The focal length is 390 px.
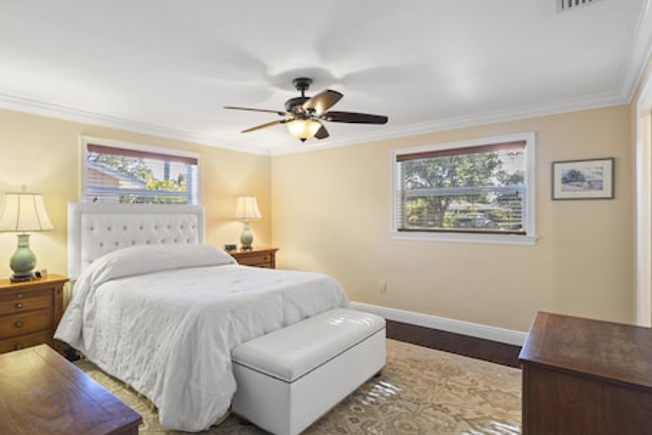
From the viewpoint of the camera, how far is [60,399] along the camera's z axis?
3.67 feet

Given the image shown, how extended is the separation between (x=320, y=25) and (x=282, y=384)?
6.38ft

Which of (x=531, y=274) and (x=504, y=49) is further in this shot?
(x=531, y=274)

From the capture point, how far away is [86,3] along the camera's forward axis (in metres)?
1.81

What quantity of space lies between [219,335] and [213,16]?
174cm

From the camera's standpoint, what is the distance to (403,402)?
261 centimetres

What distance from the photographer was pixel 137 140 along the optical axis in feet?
13.1

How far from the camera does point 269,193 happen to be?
5.66 metres

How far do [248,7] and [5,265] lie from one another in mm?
2976

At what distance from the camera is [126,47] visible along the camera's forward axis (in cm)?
228

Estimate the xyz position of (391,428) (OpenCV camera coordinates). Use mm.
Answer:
(371, 1247, 2304)

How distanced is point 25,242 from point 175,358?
1976mm

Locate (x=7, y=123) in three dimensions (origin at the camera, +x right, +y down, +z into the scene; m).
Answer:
(-2.73, -0.80, 3.07)

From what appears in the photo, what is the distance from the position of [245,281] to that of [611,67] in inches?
119

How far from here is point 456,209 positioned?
14.0ft

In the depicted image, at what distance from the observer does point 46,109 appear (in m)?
3.29

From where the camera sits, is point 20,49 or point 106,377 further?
point 106,377

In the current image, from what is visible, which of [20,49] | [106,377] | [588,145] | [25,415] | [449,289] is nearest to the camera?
[25,415]

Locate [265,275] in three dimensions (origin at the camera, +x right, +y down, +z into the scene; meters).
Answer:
(-0.54, 0.50, 3.27)

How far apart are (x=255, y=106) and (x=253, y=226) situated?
2.24 metres

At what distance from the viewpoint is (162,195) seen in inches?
167

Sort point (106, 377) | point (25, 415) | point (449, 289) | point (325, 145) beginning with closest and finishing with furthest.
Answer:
point (25, 415) → point (106, 377) → point (449, 289) → point (325, 145)
